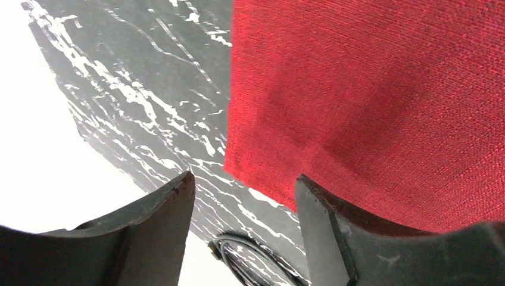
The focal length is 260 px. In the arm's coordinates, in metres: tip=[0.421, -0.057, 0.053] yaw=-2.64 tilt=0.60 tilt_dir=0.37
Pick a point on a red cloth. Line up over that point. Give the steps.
Red cloth: at (367, 103)
Where the gripper would land: (276, 138)
Gap right in the picture: about 0.044 m
Gap up in the picture: about 0.048 m
Picture right, in the arm's axes = (cos(yaw), sin(yaw)) = (cos(-2.64), sin(-2.64)) = (-0.877, -0.481)
Picture up, in the arm's axes = (-sin(yaw), cos(yaw)) = (0.481, -0.877)
Move = gap right * picture right + gap up * picture up = 0.044 * (-0.877, -0.481) + 0.048 * (0.481, -0.877) = (-0.015, -0.063) m
New position = tip + move = (0.421, -0.057) + (-0.015, -0.063) = (0.406, -0.120) m
Distance to move = sqrt((-0.015)^2 + (-0.063)^2) = 0.065 m
Lined up already (within 0.02 m)? 0.065 >= 0.02, so no
